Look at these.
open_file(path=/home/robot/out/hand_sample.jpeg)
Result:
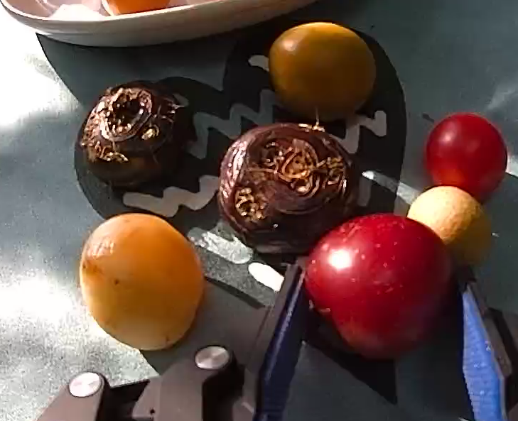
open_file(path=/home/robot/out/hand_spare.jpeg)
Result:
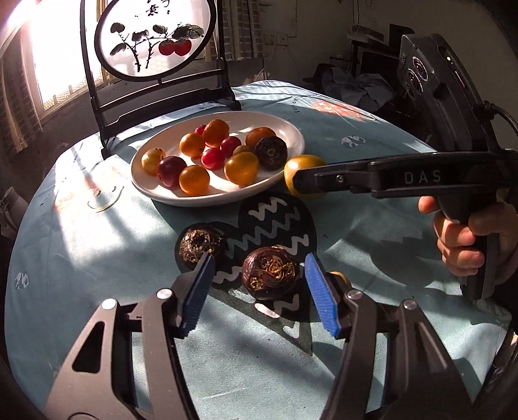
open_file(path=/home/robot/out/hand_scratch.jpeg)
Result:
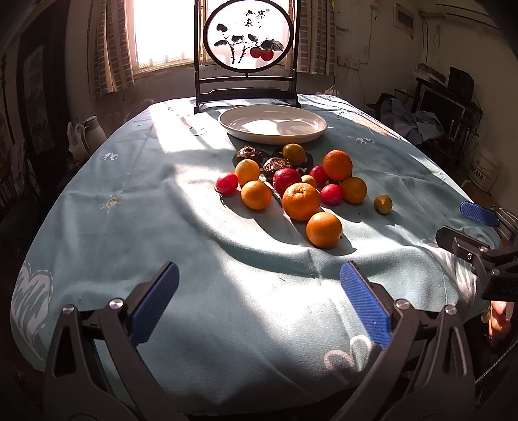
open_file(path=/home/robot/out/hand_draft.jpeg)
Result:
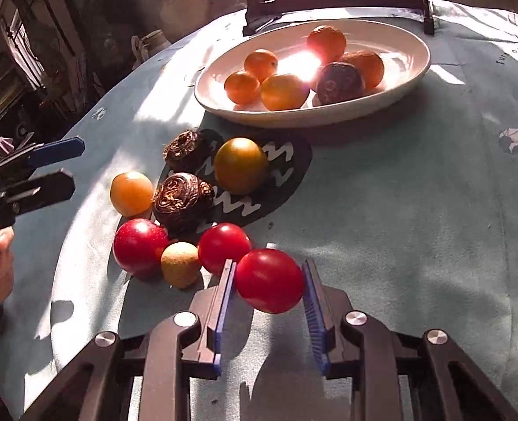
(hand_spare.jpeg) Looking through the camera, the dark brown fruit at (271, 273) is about fourteen centimetres away.
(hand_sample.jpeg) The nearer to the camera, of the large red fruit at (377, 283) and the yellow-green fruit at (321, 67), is the large red fruit.
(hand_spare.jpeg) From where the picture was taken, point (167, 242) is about nineteen centimetres away.
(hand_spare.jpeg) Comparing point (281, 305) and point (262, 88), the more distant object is point (262, 88).
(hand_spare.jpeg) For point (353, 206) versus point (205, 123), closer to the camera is point (353, 206).
